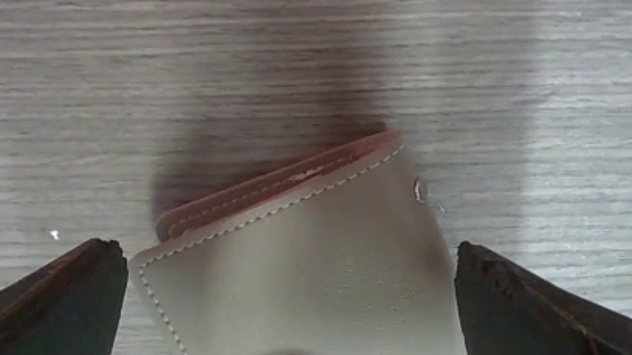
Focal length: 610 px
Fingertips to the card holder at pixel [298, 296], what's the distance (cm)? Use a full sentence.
Right now, the card holder at pixel [298, 296] is 1.1 cm from the gripper tips.
